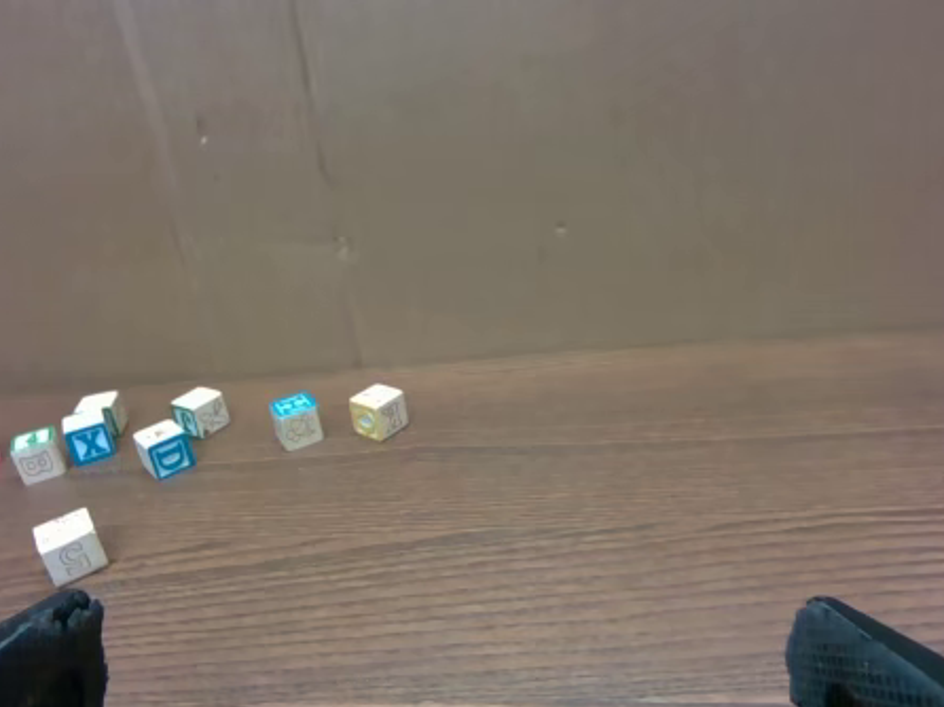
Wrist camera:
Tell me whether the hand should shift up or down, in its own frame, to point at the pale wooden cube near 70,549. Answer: down
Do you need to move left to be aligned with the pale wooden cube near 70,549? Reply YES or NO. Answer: YES
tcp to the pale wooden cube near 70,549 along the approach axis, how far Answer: 0.250 metres
